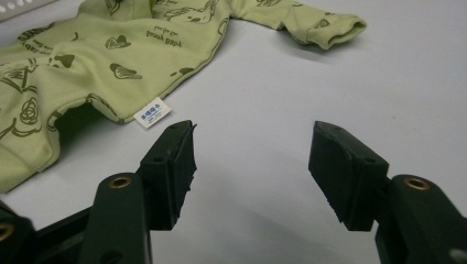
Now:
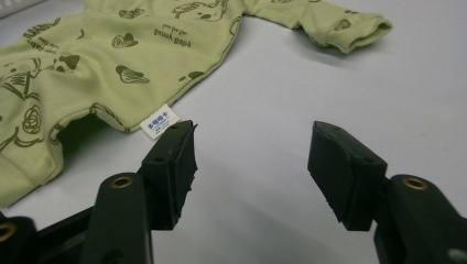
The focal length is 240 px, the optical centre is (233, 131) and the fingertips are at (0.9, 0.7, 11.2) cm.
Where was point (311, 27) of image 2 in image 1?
[294, 26]
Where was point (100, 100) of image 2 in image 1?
[95, 92]
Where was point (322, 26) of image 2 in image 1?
[303, 25]
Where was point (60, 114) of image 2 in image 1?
[57, 103]
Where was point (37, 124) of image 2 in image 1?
[35, 116]
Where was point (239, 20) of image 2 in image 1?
[227, 21]
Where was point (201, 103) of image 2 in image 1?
[192, 97]
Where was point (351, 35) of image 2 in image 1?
[330, 32]
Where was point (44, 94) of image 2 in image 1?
[42, 85]
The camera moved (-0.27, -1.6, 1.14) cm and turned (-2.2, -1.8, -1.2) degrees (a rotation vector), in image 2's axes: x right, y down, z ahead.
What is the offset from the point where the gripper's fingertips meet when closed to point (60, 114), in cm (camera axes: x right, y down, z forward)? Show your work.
In image 1: (57, 103)
Lens distortion: small
Without the rotation = (57, 103) rotated by (2.2, 1.8, 1.2) degrees = (68, 91)
Disparity in y = 91 - 114 = -23 px
Pixels from centre = 91 - 131 = -40 px
Depth = (focal length × move down - pixels from centre × move ahead) / disparity = (240 × (-1.6) - (-40) × 1.14) / (-23) = (-384 - (-45.6)) / (-23) = -338.4 / (-23) = 14.7 cm
Right of the camera = (x - centre x) × depth / focal length = (60 - 233) × 14.7 / 240 = -10.6 cm
Down from the camera = (y - centre y) × depth / focal length = (114 - 131) × 14.7 / 240 = -1.0 cm
Offset = (right, down, depth) - fingertips = (-10.6, -1.0, 14.7) - (0.9, 0.7, 11.2) = (-11.5, -1.7, 3.5) cm
Between the fingers? no
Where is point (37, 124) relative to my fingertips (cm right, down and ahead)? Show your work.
In image 1: (35, 116)
Lens distortion: small
Without the rotation = (35, 116) rotated by (2.2, 1.8, 1.2) degrees = (47, 103)
Disparity in y = 103 - 124 = -21 px
Pixels from centre = 103 - 131 = -28 px
Depth = (focal length × move down - pixels from centre × move ahead) / disparity = (240 × (-1.6) - (-28) × 1.14) / (-21) = (-384 - (-31.92)) / (-21) = -352.08 / (-21) = 16.8 cm
Right of the camera = (x - centre x) × depth / focal length = (37 - 233) × 16.8 / 240 = -13.7 cm
Down from the camera = (y - centre y) × depth / focal length = (124 - 131) × 16.8 / 240 = -0.5 cm
Offset = (right, down, depth) - fingertips = (-13.7, -0.5, 16.8) - (0.9, 0.7, 11.2) = (-14.6, -1.2, 5.6) cm
Between the fingers? no
